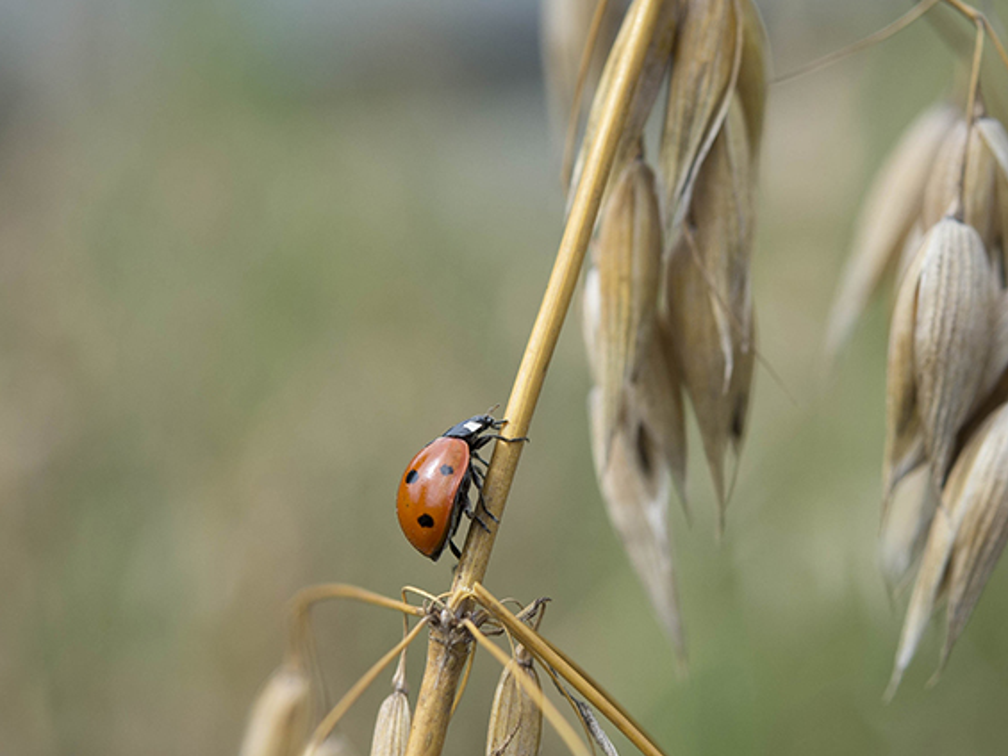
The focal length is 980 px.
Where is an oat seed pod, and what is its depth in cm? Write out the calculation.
Location: (718, 302)
Edges: (718, 523), (739, 109)
Span in the image = sqrt((739 - 718)^2 + (523 - 109)^2) = 415 px
Physical span: about 2.1 cm
Depth = focal length * physical span / span in the image = 980 * 2.1 / 415 = 5.0 cm
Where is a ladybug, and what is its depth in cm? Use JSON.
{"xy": [445, 485], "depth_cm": 5.2}
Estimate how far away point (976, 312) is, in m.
0.05
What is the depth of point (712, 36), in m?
0.05
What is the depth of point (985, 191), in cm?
5.5
